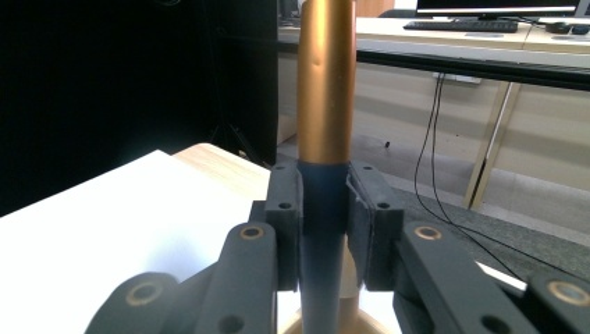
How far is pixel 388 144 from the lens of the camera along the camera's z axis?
1.87 meters

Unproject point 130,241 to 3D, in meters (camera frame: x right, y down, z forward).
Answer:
(-0.208, 0.094, 0.382)

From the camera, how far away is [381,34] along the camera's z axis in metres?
1.20

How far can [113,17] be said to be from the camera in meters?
1.09

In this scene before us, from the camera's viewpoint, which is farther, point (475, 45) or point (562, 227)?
point (562, 227)

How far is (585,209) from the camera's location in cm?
127.0

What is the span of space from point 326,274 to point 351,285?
66mm

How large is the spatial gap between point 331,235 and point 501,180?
1.64 metres

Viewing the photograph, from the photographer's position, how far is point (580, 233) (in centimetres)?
122.5

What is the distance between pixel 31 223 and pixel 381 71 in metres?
1.26

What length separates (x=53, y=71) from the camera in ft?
3.31

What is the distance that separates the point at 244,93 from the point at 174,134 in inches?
15.01

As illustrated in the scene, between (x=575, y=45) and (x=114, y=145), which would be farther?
(x=114, y=145)

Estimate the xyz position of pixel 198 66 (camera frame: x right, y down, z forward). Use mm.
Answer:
(-456, -482, 1434)

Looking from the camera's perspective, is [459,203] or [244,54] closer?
[244,54]

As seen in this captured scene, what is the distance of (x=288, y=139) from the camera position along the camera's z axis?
1.92 meters

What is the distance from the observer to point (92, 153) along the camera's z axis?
46.24 inches
